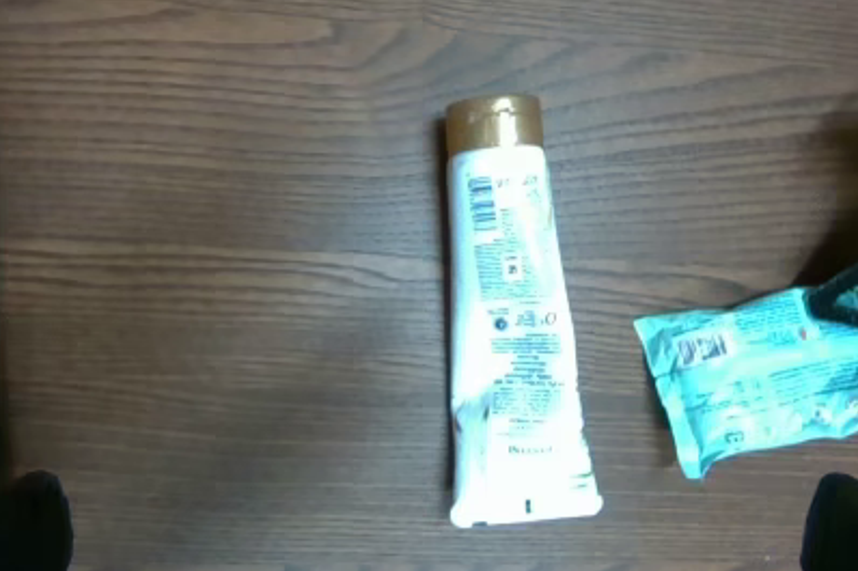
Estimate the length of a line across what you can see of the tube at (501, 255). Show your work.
Actual size: about 20.7 cm
Edges: (487, 97), (527, 519)
Apparent size = sqrt((527 - 487)^2 + (519 - 97)^2) = 424 px
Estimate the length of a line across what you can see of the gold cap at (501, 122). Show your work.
Actual size: about 4.4 cm
Edges: (447, 129), (539, 118)
Apparent size = sqrt((539 - 447)^2 + (129 - 118)^2) = 93 px
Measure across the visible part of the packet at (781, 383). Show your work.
Actual size: about 7.7 cm
Edges: (759, 301), (798, 442)
Apparent size = sqrt((798 - 759)^2 + (442 - 301)^2) = 146 px
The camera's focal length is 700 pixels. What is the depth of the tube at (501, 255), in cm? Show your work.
Distance from the camera = focal length * actual size / apparent size = 700 * 20.7 / 424 = 34.2 cm
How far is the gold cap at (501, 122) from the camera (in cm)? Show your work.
Distance from the camera = focal length * actual size / apparent size = 700 * 4.4 / 93 = 33.1 cm
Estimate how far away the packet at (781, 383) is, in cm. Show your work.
Distance from the camera = focal length * actual size / apparent size = 700 * 7.7 / 146 = 36.9 cm
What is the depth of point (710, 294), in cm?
38.8
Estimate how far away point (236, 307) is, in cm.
35.6
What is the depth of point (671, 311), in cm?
38.5
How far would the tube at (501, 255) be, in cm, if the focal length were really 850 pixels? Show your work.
Distance from the camera = focal length * actual size / apparent size = 850 * 20.7 / 424 = 41.5 cm
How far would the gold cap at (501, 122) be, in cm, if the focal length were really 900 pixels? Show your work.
Distance from the camera = focal length * actual size / apparent size = 900 * 4.4 / 93 = 42.6 cm
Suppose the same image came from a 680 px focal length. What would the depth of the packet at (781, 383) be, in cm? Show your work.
Distance from the camera = focal length * actual size / apparent size = 680 * 7.7 / 146 = 35.9 cm
